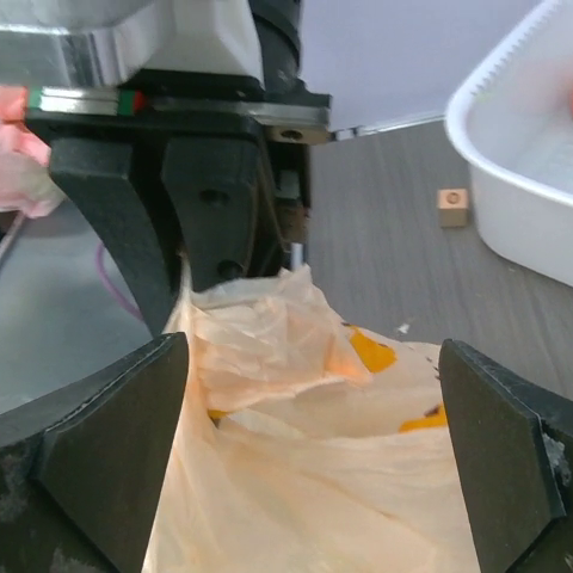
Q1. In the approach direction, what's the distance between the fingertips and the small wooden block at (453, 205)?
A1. Estimated 343 mm.

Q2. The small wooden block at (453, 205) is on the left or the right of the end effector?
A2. Hmm, right.

